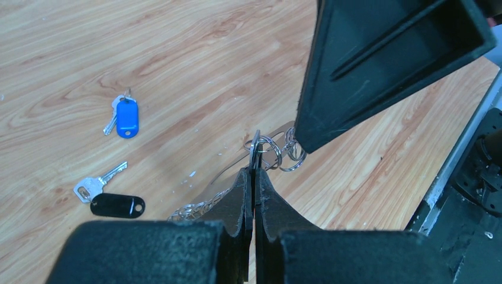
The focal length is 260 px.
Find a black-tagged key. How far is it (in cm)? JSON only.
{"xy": [110, 205], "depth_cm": 24.1}
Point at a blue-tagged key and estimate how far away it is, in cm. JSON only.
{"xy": [128, 113], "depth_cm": 28.6}
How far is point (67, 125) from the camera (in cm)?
27.2
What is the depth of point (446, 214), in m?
0.316
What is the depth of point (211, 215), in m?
0.081
